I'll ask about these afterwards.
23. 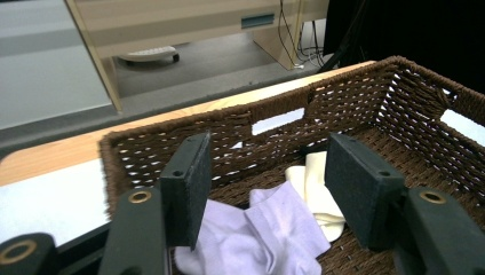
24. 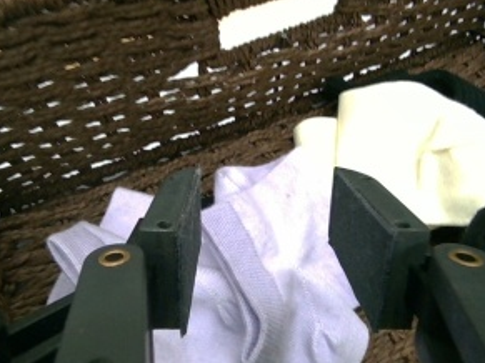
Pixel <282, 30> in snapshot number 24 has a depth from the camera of 0.208 metres.
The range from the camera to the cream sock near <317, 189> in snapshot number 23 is 0.293 metres.
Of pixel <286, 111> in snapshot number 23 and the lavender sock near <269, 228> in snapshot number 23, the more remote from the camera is pixel <286, 111> in snapshot number 23.
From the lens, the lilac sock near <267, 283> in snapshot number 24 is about 0.143 metres away.
